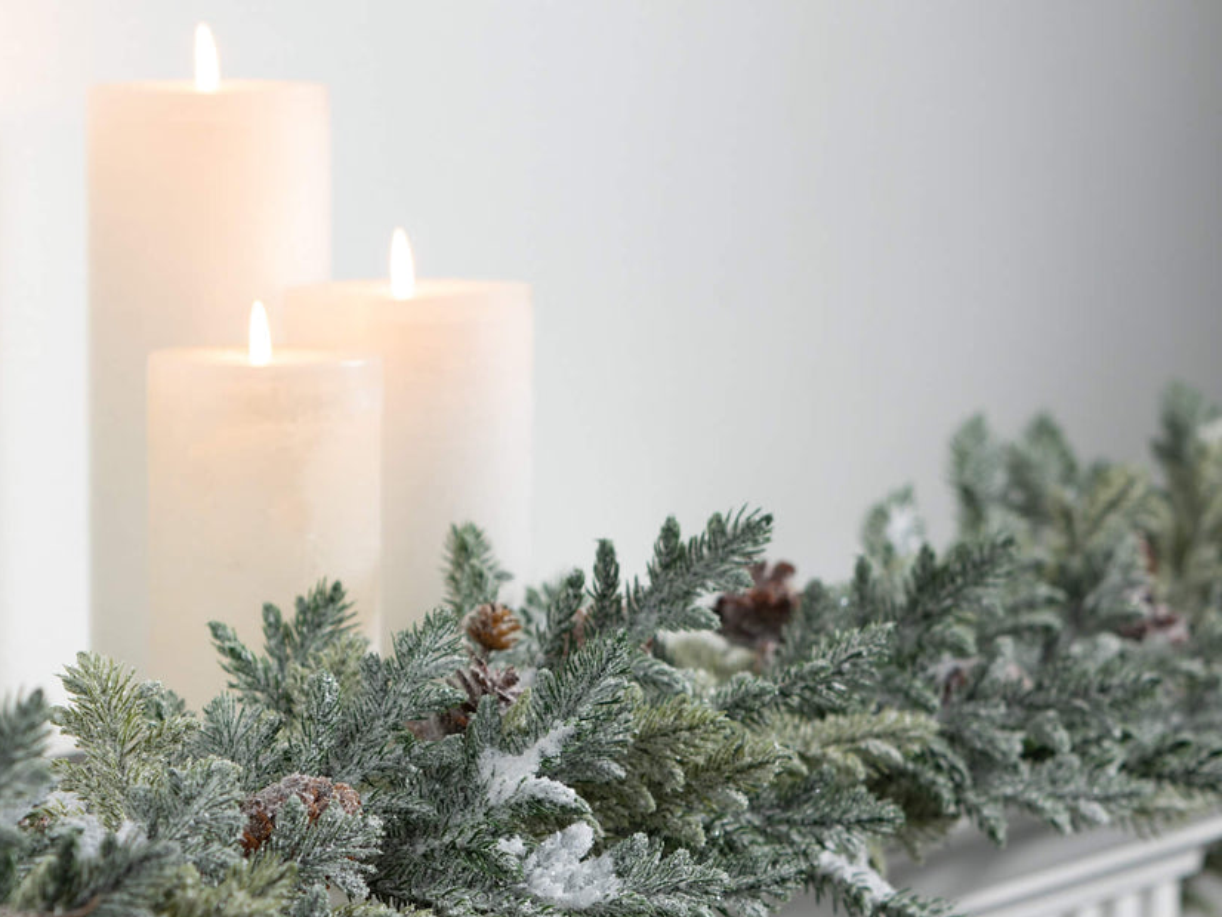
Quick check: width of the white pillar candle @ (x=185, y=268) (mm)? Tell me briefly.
About 76mm, judging by the image.
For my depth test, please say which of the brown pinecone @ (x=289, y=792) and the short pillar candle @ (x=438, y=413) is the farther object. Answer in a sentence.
The more distant is the short pillar candle.
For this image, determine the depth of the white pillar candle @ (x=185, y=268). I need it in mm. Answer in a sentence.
The camera is 924mm from the white pillar candle @ (x=185, y=268).
